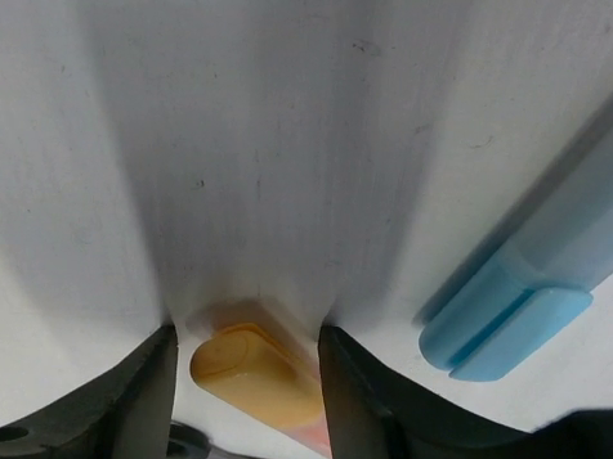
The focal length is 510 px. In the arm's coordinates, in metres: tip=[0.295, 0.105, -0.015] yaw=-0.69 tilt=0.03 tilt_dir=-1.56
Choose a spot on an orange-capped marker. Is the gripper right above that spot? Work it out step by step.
Orange-capped marker: at (254, 383)
Spot straight below the gripper: (246, 337)
Offset right in the picture ~ 0.003 m
Offset up in the picture ~ 0.005 m (measured parallel to the ground, though from here the point appears below the landing spot)
Picture right, in the arm's axes = (cos(yaw), sin(yaw)) = (cos(-0.69), sin(-0.69)) = (0.771, -0.637)
Picture up, in the arm's axes = (-sin(yaw), cos(yaw)) = (0.637, 0.771)
Move = offset right * picture right + offset up * picture up = 0.003 * (0.771, -0.637) + 0.005 * (0.637, 0.771) = (0.005, 0.002) m
New position = tip + move = (0.295, 0.105) + (0.005, 0.002) = (0.300, 0.107) m
Distance to move = sqrt(0.005**2 + 0.002**2) = 0.005 m
Lined up (within 0.02 m)? 0.005 < 0.02, so yes
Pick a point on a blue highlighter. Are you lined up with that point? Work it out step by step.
Blue highlighter: at (556, 269)
Spot straight below the gripper: (246, 337)
Offset right in the picture ~ 0.067 m
Offset up in the picture ~ 0.044 m
Picture right, in the arm's axes = (cos(yaw), sin(yaw)) = (cos(-0.69), sin(-0.69)) = (0.771, -0.637)
Picture up, in the arm's axes = (-sin(yaw), cos(yaw)) = (0.637, 0.771)
Move = offset right * picture right + offset up * picture up = 0.067 * (0.771, -0.637) + 0.044 * (0.637, 0.771) = (0.080, -0.009) m
New position = tip + move = (0.295, 0.105) + (0.080, -0.009) = (0.375, 0.096) m
Distance to move = sqrt(0.080**2 + (-0.009)**2) = 0.081 m
Lined up (within 0.02 m)? 0.081 >= 0.02, so no
